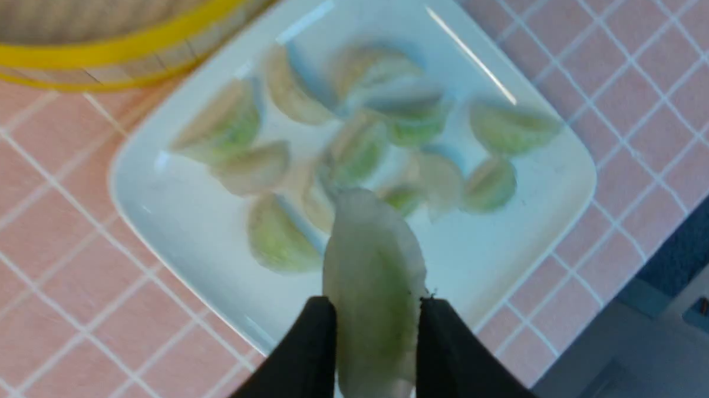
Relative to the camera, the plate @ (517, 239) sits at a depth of 13.8 inches.
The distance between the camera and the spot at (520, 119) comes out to 13.4 inches.
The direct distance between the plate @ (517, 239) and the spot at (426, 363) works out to 10.8 inches.
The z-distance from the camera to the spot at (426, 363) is 3.7 inches.
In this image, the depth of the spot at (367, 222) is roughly 4.1 inches.
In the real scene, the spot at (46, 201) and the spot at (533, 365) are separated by 12.3 inches, point to point.
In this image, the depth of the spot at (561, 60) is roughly 14.7 inches.
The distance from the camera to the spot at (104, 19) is 11.0 inches.
